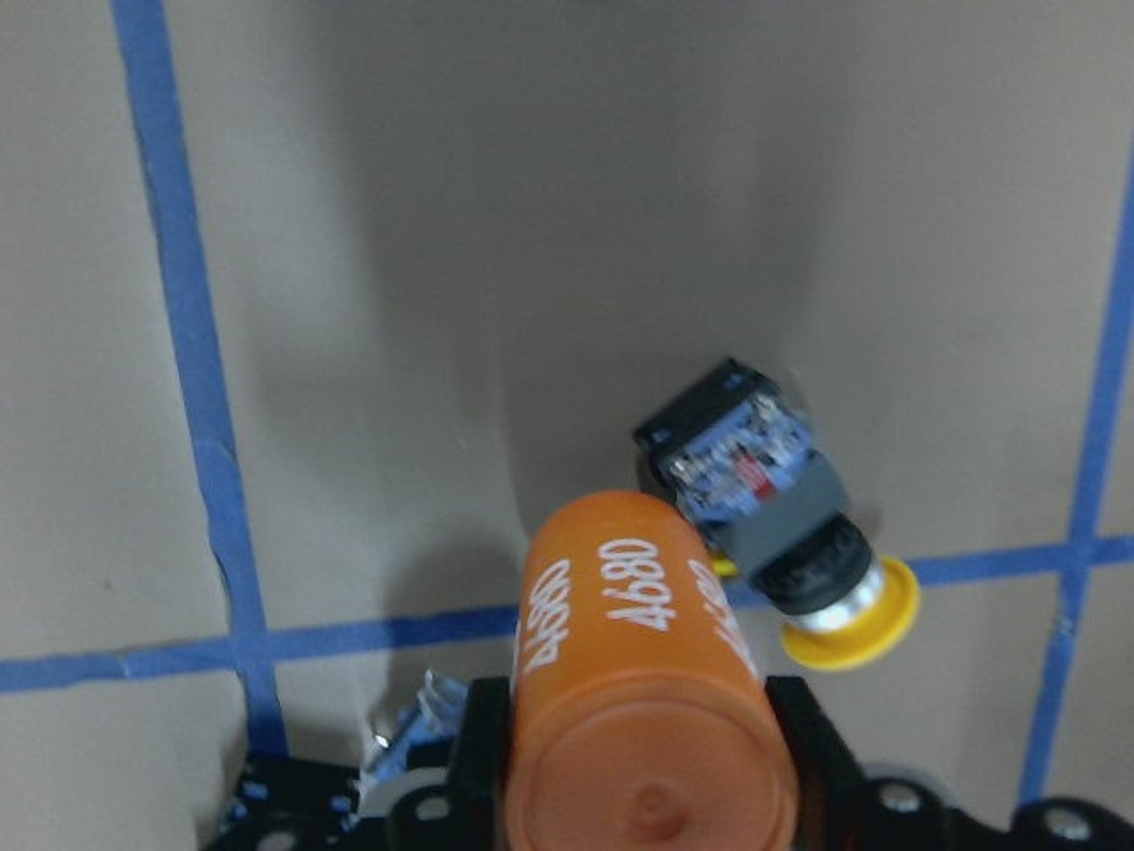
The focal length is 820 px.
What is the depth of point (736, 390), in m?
0.186
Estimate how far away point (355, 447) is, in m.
0.201
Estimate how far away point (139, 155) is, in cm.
17.3
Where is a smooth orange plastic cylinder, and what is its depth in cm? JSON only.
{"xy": [647, 743], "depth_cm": 12.5}
